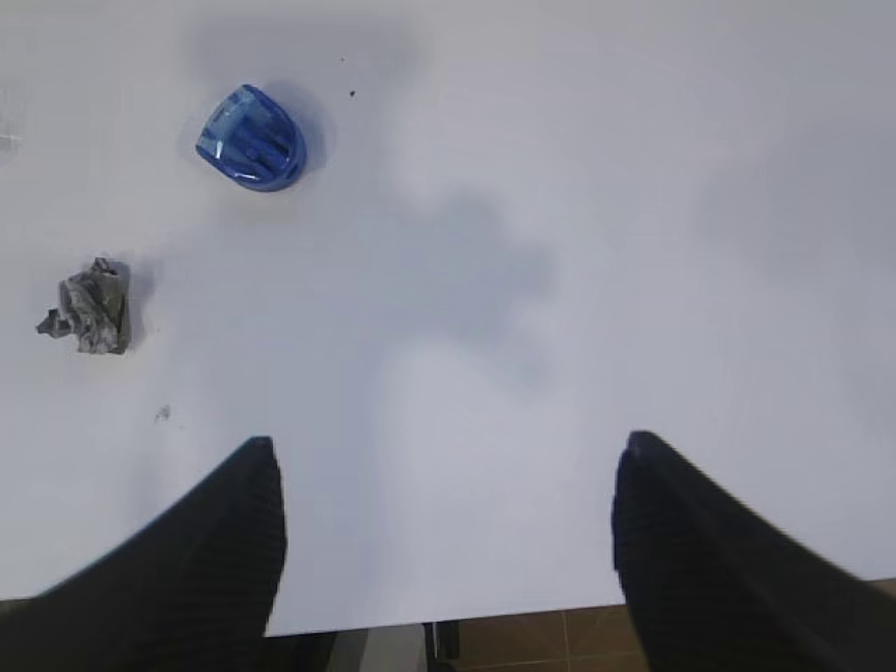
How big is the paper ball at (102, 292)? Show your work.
Actual span: about 4.0 cm
Endpoints: (78, 346), (117, 262)
Span in the image = sqrt((117 - 78)^2 + (346 - 262)^2) = 93 px
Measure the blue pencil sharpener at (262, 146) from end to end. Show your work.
Actual span: about 4.2 cm
Endpoints: (214, 111), (300, 175)
Span in the image = sqrt((300 - 214)^2 + (175 - 111)^2) = 107 px
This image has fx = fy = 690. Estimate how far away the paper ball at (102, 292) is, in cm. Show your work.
Depth = focal length * actual span / span in the image = 690 * 4.0 / 93 = 29.7 cm
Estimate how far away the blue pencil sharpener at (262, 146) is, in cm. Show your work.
Depth = focal length * actual span / span in the image = 690 * 4.2 / 107 = 27.1 cm
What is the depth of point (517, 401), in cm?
29.2
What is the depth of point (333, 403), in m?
0.29
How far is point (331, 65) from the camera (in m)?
0.30
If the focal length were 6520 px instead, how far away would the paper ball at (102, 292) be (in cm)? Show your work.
Depth = focal length * actual span / span in the image = 6520 * 4.0 / 93 = 280.4 cm
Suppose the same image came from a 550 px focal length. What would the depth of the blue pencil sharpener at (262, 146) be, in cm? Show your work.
Depth = focal length * actual span / span in the image = 550 * 4.2 / 107 = 21.6 cm
